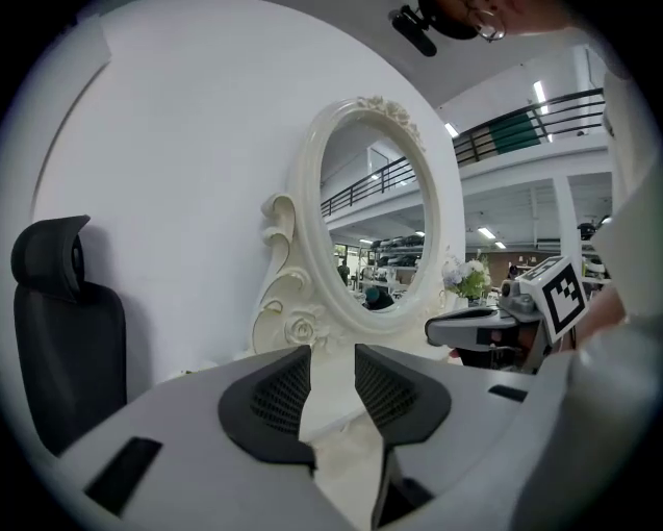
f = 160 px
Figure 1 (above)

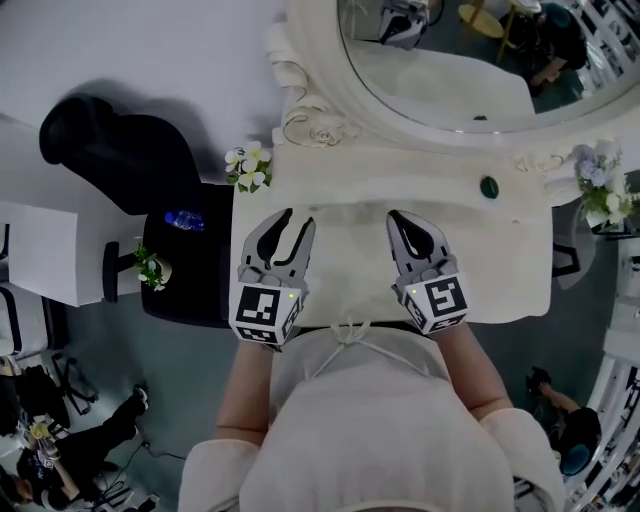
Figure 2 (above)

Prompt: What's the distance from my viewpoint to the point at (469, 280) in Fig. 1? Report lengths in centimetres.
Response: ~50.4cm.

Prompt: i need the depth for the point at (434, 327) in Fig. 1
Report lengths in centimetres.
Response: ~16.3cm.

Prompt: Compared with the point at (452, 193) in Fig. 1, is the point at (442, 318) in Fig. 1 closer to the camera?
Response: Yep.

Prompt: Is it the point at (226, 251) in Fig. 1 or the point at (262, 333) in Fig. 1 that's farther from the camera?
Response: The point at (226, 251) in Fig. 1.

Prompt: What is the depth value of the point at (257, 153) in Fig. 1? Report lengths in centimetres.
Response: ~29.5cm.

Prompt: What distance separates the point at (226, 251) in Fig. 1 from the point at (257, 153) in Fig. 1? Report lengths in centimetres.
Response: ~23.4cm.

